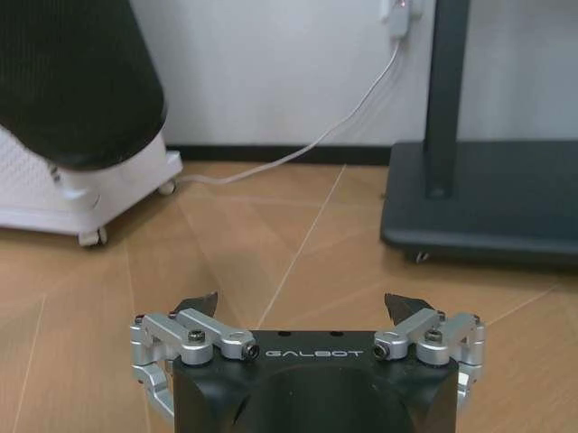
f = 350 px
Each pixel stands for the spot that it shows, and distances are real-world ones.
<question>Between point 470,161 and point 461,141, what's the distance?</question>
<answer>4.8 inches</answer>
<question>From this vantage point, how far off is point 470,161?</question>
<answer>27.6 inches</answer>
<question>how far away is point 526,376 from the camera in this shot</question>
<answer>15.3 inches</answer>
